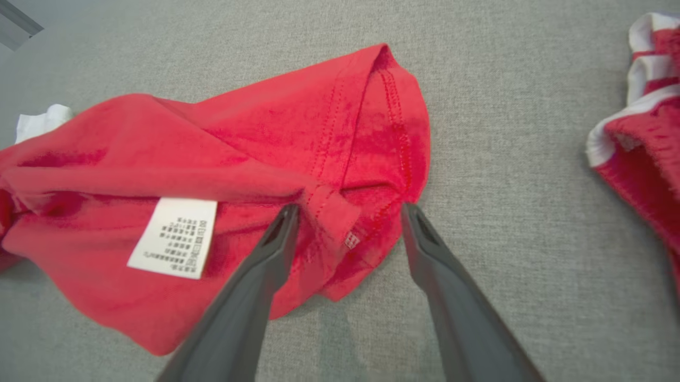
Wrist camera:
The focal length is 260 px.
Of the point at <210, 167> and the point at <407, 214>, is the latter farther from the camera? Answer yes or no.

no

How far is the point at <69, 175> from where the picture was taken? Write numbers in words.

fourteen centimetres

What's the distance to the point at <59, 364> from the camera position? Write numbers in words.

seventeen centimetres

Estimate the real-world distance between the point at <340, 110> and the point at <228, 116>. Write numbers in words.

seven centimetres

What's the camera's distance to the point at <340, 110>? Write numbers in words.

fourteen centimetres

